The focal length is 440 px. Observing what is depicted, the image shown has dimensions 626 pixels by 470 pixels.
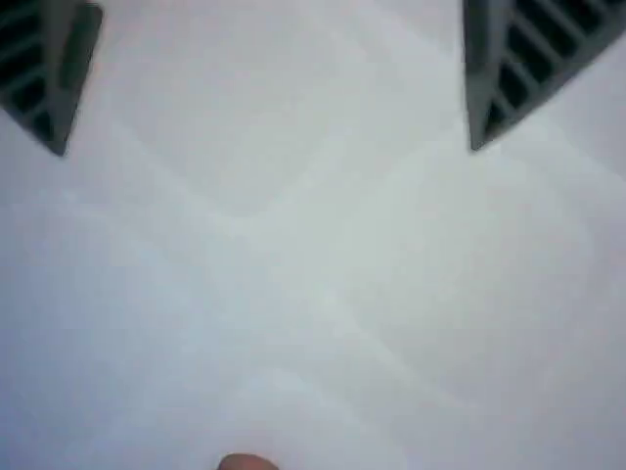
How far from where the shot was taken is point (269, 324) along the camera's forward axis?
233mm

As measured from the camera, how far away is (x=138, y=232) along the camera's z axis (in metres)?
0.239

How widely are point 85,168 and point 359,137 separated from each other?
15.1cm

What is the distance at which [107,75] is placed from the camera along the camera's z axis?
0.248 meters

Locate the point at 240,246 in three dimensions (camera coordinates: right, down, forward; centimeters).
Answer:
(-3.9, 0.6, 23.7)

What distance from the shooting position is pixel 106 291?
0.237 metres

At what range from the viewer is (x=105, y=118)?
246 mm

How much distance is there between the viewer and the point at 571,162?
237mm

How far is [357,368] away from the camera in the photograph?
0.752 ft

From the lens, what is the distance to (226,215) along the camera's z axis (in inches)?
9.42

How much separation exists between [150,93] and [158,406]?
16.9cm

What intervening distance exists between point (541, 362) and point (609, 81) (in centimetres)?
15.6

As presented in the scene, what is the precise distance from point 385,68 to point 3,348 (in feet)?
0.841

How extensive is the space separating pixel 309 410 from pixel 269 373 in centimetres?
2.8

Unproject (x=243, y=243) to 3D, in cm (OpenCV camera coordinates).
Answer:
(-3.7, 0.4, 23.7)

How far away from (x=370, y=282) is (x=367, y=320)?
0.020 meters

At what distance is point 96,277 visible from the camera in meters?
0.238

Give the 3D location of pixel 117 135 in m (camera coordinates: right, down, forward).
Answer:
(-0.107, -0.055, 0.245)
